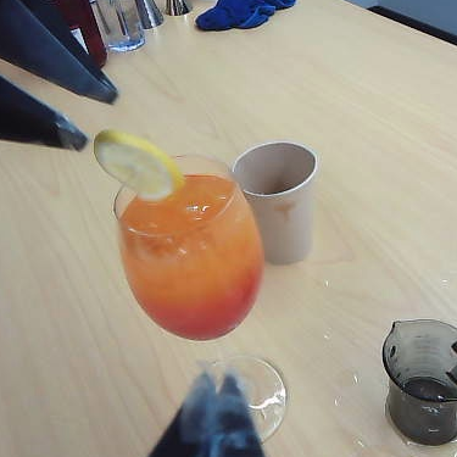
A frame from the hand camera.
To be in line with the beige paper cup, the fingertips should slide 0.3 centimetres to the right.
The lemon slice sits 21.1 centimetres from the gripper's fingertips.
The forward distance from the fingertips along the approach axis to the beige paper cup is 37.5 centimetres.
